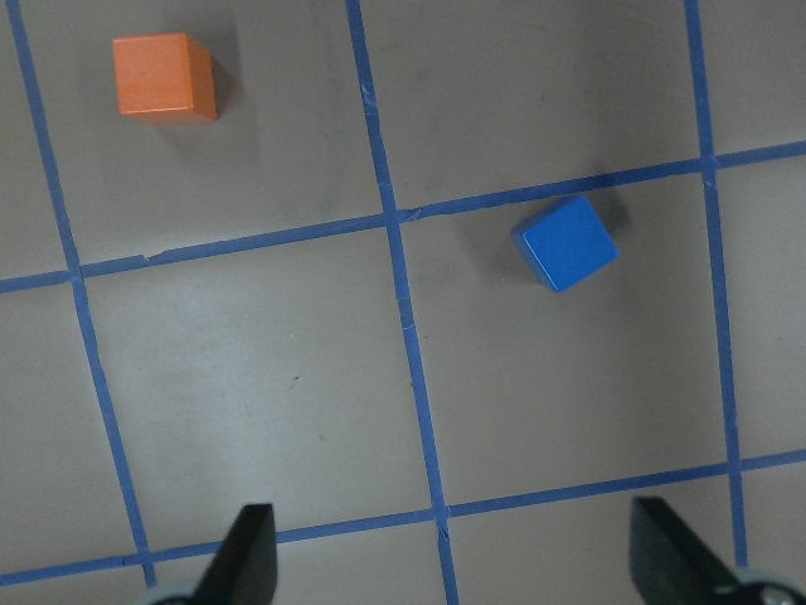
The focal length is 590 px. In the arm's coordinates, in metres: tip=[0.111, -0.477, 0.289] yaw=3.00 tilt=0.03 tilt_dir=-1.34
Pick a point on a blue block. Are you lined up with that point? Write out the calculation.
Blue block: pixel (563, 242)
Going straight down, the gripper lands at: (426, 346)
Error right in the image ≈ 0.091 m
Error up in the image ≈ 0.077 m
Image right, in the arm's axes = (cos(yaw), sin(yaw)) = (cos(3.00), sin(3.00)) = (-0.990, 0.141)
Image up, in the arm's axes = (-sin(yaw), cos(yaw)) = (-0.141, -0.990)
Move = error right × image right + error up × image up = 0.091 × (-0.990, 0.141) + 0.077 × (-0.141, -0.990) = (-0.101, -0.063) m
Target = tip + move = (0.111, -0.477) + (-0.101, -0.063) = (0.010, -0.540) m
Length of the move = √((-0.101)² + (-0.063)²) = 0.119 m
Lined up (within 0.02 m)? 0.119 ≥ 0.02, so no
